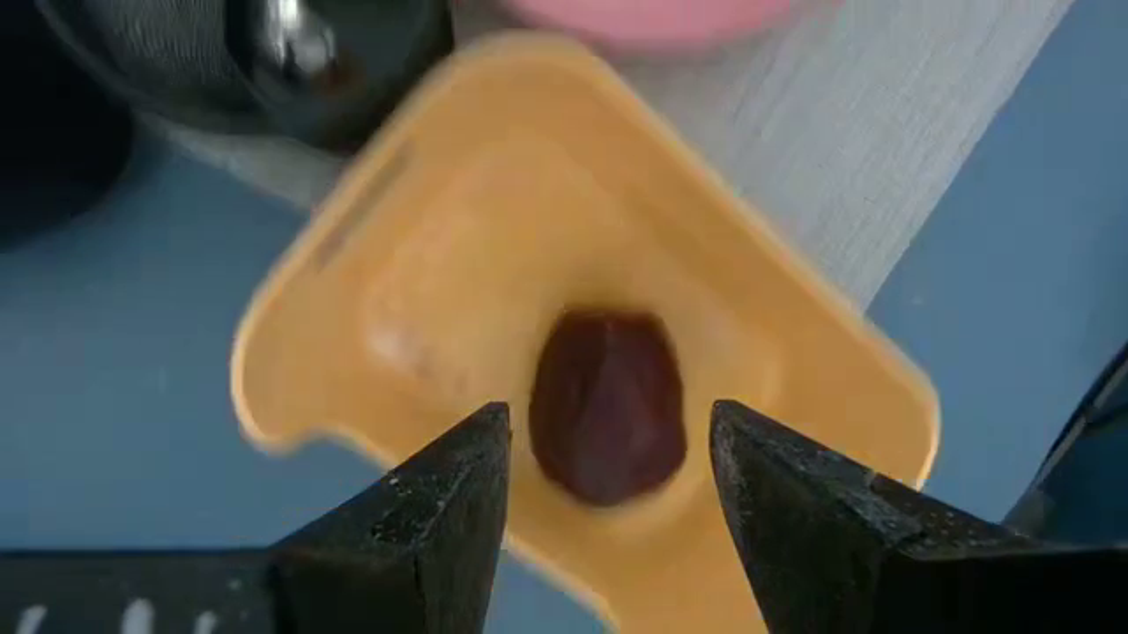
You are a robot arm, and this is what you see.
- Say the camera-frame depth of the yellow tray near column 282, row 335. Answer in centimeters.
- roughly 16.7 centimeters
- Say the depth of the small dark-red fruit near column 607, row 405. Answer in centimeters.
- roughly 19.6 centimeters
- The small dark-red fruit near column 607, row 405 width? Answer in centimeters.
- roughly 5.6 centimeters
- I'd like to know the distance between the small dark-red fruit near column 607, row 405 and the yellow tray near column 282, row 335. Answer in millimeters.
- roughly 105 millimeters
